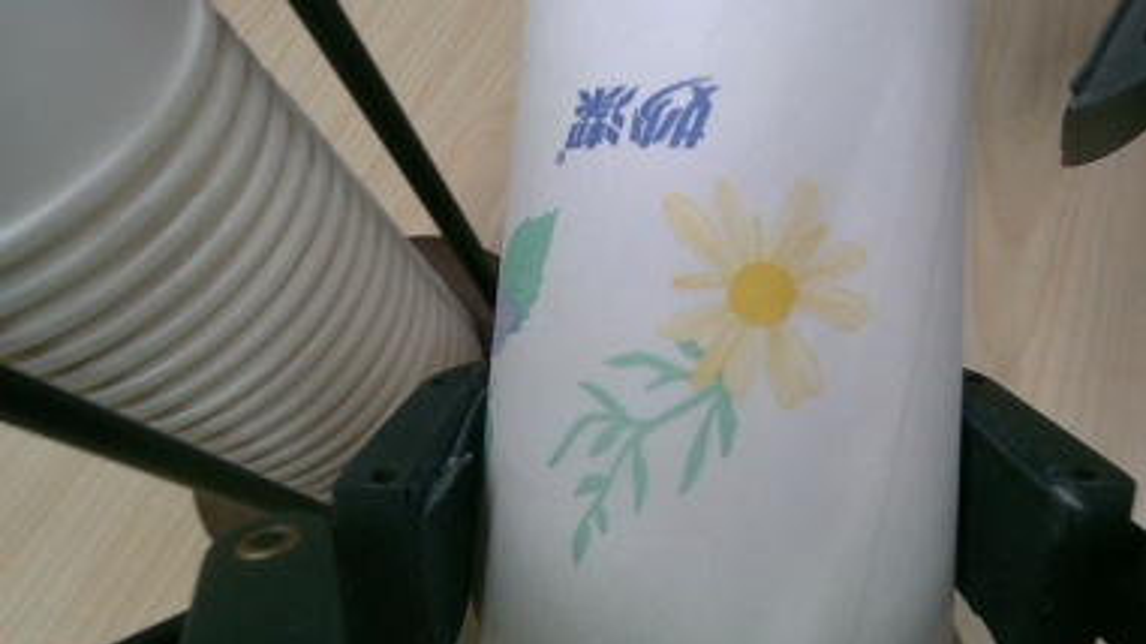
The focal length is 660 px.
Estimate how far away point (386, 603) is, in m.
0.063
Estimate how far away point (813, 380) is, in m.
0.055
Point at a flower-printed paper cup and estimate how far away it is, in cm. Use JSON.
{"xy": [729, 344], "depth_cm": 5.5}
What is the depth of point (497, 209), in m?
0.221
